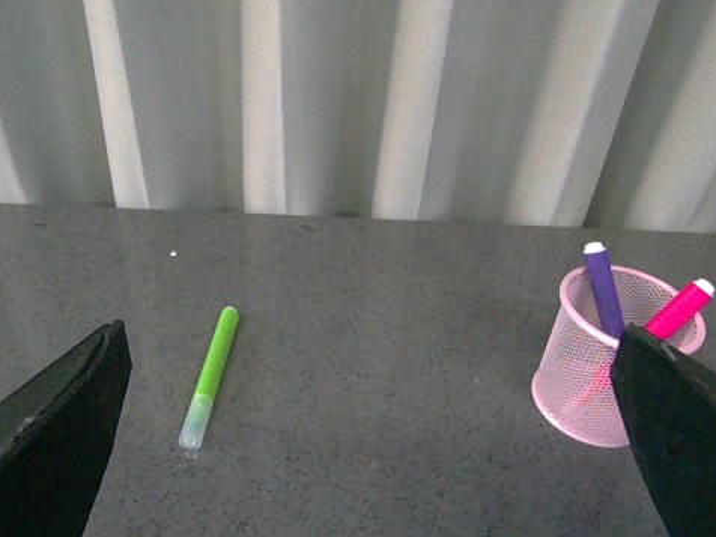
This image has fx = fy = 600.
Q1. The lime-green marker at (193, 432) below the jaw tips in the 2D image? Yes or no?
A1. Yes

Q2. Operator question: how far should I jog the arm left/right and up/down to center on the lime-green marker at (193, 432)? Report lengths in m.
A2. Left by 0.088 m and down by 0.255 m

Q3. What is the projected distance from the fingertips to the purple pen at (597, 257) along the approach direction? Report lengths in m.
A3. About 0.231 m

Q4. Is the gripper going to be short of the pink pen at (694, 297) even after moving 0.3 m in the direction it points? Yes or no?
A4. No

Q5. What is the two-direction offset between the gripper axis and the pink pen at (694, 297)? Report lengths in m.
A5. Right by 0.223 m and down by 0.149 m

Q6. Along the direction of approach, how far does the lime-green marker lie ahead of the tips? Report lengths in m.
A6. About 0.202 m

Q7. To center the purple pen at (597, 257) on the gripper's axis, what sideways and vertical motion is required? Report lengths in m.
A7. Right by 0.169 m and down by 0.134 m

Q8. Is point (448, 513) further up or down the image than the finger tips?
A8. Down

